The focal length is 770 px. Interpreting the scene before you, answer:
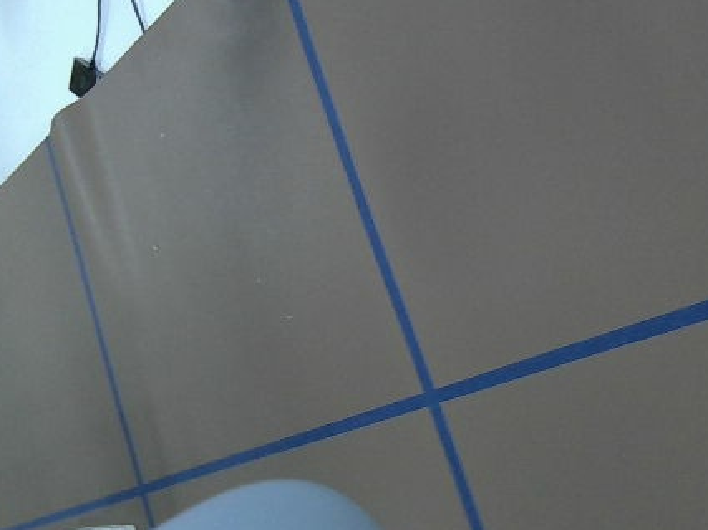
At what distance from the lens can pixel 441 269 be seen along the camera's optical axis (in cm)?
54.1

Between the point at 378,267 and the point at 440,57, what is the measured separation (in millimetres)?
154

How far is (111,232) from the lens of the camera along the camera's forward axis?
2.673ft

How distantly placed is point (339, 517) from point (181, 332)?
614 millimetres

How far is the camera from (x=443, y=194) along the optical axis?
1.742 ft

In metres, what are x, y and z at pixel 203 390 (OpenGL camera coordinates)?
(-0.147, -0.122, -0.743)

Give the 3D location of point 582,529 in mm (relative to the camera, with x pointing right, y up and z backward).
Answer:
(142, -165, -471)

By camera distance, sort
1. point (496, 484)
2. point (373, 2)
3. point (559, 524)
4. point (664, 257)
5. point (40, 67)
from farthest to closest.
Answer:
point (40, 67)
point (373, 2)
point (496, 484)
point (559, 524)
point (664, 257)

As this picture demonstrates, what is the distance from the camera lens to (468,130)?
51.0 cm

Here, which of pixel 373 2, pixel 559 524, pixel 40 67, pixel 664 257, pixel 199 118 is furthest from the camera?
pixel 40 67

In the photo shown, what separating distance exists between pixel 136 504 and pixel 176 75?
0.460m

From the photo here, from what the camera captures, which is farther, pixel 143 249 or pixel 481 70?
pixel 143 249

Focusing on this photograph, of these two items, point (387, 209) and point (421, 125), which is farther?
point (387, 209)

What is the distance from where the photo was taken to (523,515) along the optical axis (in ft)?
1.659

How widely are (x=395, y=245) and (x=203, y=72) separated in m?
0.256

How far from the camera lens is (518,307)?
496 millimetres

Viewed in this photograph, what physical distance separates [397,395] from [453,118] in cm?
20.4

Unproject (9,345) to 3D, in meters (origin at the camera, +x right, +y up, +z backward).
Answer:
(-0.446, -0.104, -0.991)

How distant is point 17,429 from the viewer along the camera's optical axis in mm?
999

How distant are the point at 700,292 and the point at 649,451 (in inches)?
3.84

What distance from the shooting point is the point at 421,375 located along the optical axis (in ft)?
1.798

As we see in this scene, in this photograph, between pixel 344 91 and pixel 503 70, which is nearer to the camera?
pixel 503 70

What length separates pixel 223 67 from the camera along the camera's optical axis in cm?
66.6
